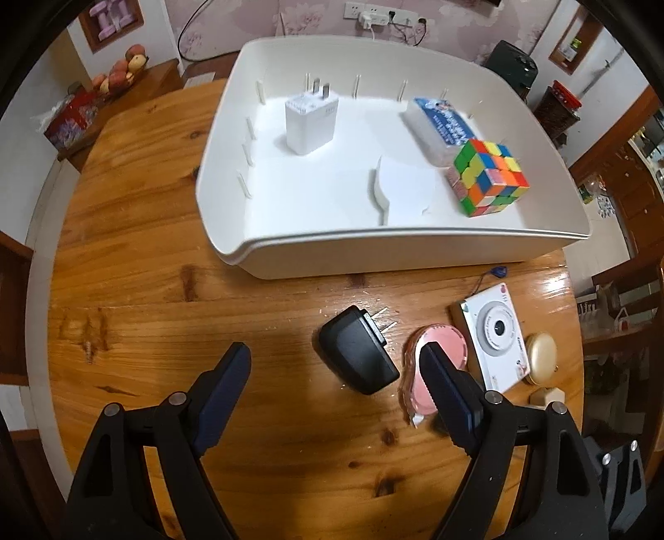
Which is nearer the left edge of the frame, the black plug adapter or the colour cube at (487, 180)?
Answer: The black plug adapter.
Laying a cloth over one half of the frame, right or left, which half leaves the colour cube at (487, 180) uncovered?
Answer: Left.
